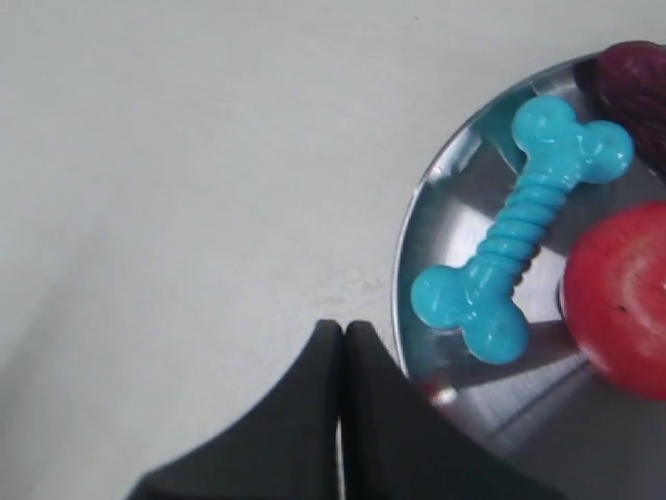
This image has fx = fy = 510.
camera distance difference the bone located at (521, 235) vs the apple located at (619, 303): 1.7 in
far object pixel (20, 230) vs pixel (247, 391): Pixel (20, 230)
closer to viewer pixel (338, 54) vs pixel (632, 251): Pixel (632, 251)
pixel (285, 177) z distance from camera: 12.0 in
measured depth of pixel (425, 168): 11.3 in
